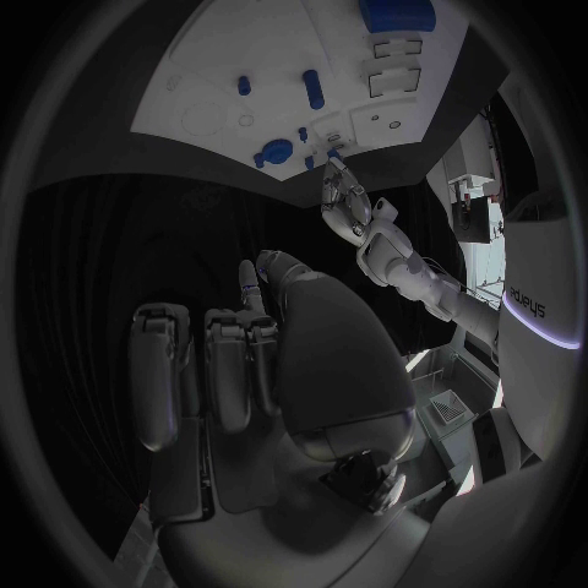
How far is point (283,147) from me, looking through this camera in mm?
=> Around 262 millimetres.
How far is point (311,173) from me, looking through this camera in mm?
=> Around 440 millimetres.
How far is point (397,165) from me, looking through this camera in mm?
=> Around 397 millimetres.
How far is point (376,164) from me, looking through this camera in mm?
=> Around 400 millimetres.
How far is point (408,317) from me, looking through this camera in mm?
=> Around 1140 millimetres.
How far is point (299,170) from me, looking through this camera in mm?
=> Around 408 millimetres.
